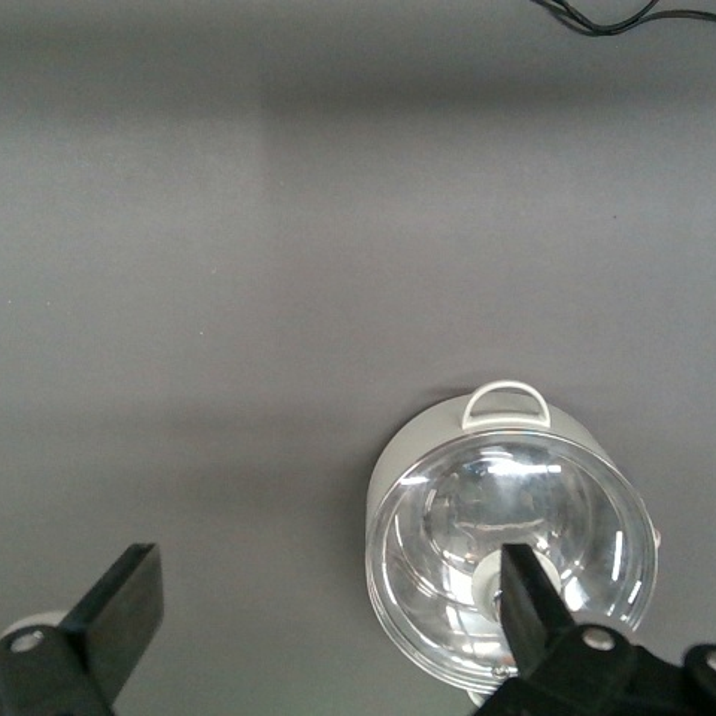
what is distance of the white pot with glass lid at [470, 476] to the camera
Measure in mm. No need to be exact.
575

